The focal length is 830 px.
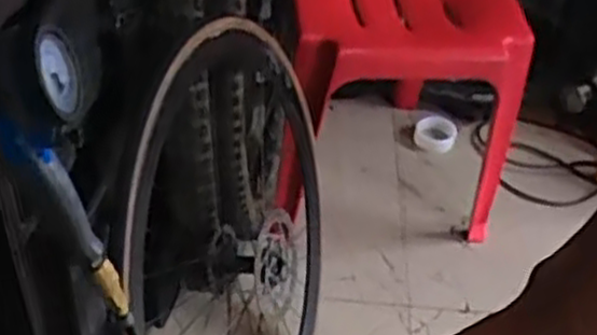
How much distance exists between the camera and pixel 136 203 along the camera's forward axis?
2.845ft

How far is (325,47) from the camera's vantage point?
1386 mm

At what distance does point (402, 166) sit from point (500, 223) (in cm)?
25.1

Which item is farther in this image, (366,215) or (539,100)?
(539,100)

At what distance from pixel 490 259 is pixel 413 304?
195 mm

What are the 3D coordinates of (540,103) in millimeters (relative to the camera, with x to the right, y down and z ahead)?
(509, -129, 1857)

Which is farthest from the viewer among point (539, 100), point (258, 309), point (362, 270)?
point (539, 100)

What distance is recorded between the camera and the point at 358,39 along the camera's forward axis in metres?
1.399

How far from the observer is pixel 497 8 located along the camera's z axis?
1.588 m

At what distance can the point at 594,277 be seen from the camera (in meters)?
0.439

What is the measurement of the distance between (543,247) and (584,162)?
26.0cm

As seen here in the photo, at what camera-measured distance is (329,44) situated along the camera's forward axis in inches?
54.29

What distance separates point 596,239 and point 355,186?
49.39 inches

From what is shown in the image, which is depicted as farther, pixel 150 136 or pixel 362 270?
pixel 362 270

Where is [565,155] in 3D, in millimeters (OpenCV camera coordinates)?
(545, -19, 1794)

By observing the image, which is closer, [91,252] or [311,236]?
[91,252]

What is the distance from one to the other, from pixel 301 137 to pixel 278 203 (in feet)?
0.512

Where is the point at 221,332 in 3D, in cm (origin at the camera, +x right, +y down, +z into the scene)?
(-13.0, 27.8, 138.3)

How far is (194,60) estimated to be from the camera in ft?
3.326

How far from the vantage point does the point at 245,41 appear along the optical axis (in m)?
1.145

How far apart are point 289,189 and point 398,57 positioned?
278mm

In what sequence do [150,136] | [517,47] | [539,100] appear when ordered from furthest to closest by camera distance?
[539,100], [517,47], [150,136]

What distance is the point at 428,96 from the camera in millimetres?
1927
